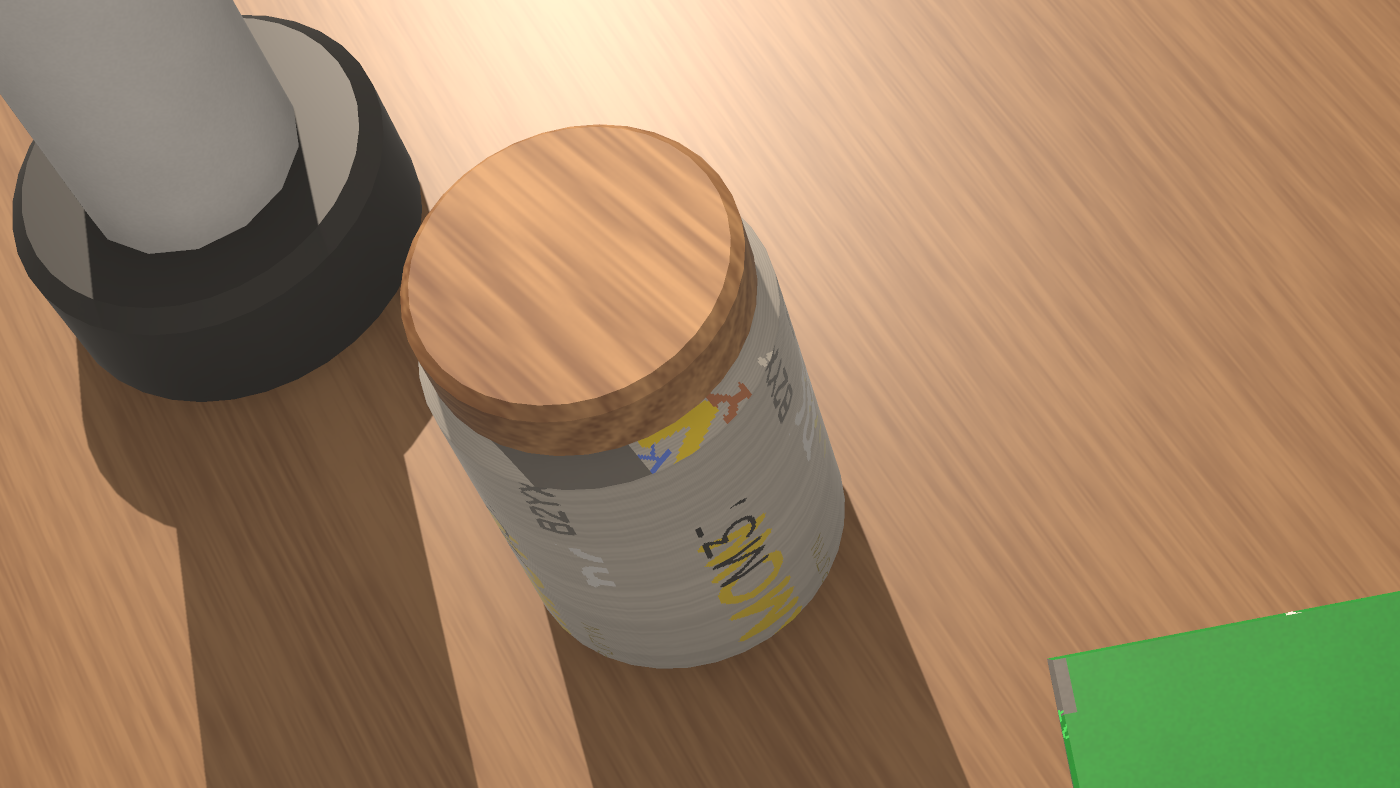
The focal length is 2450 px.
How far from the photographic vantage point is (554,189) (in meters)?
0.410

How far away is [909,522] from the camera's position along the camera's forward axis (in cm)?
47.5

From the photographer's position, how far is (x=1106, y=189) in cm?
50.5

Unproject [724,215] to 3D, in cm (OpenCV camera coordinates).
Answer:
(0.4, -2.9, 40.0)

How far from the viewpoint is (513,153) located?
0.415m

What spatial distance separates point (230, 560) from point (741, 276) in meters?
0.158

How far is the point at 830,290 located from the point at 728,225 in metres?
0.110

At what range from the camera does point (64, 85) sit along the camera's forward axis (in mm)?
455

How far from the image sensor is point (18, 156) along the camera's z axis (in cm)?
57.1

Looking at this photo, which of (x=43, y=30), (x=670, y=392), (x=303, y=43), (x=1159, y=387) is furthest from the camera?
(x=303, y=43)

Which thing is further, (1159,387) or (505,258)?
(1159,387)

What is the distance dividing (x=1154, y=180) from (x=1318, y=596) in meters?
0.099

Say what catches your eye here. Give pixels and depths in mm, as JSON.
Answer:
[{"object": "jar", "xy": [626, 393], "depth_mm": 387}]

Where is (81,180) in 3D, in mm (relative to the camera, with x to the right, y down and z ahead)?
(-123, -42, 484)

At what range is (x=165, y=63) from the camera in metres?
0.460

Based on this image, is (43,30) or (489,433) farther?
(43,30)

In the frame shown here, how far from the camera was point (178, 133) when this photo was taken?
1.553 ft

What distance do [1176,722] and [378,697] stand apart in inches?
7.14
